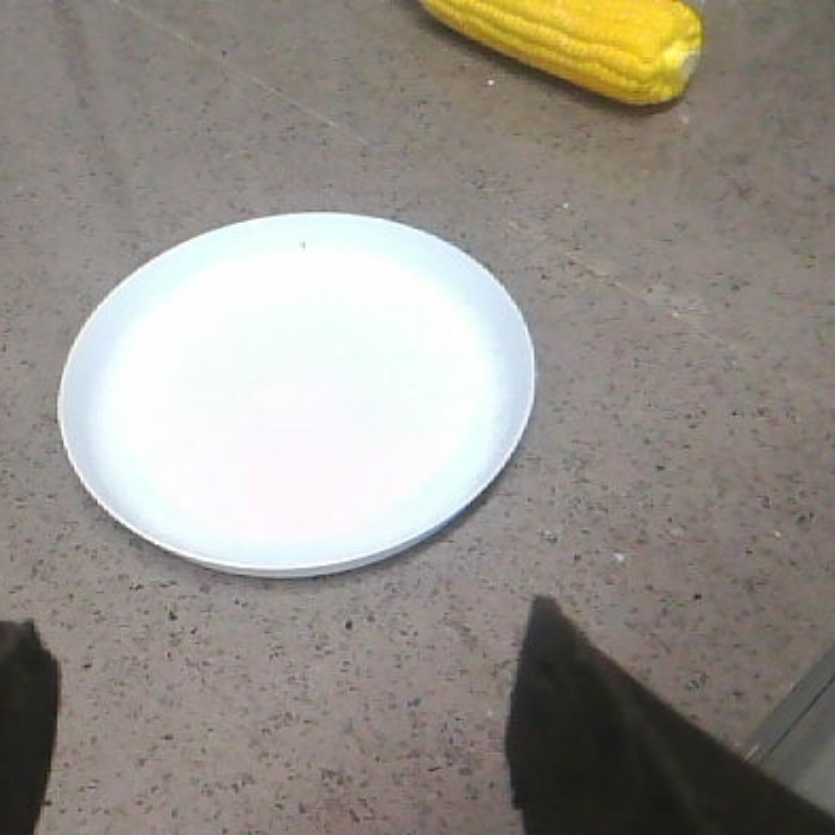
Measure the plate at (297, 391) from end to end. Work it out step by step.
Physical size ≈ 18.2 cm
Edge pixels: (60, 394), (533, 394)
Size in pixels = 533 - 60 = 473 px
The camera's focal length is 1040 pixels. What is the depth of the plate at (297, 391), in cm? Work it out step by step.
Distance from the camera = focal length · physical size / size in pixels = 1040 · 18.2 / 473 = 40.0 cm
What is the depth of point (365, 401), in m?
0.41
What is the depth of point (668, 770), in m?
0.09
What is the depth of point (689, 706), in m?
0.32
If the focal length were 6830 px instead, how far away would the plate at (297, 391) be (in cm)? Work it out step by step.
Distance from the camera = focal length · physical size / size in pixels = 6830 · 18.2 / 473 = 262.8 cm
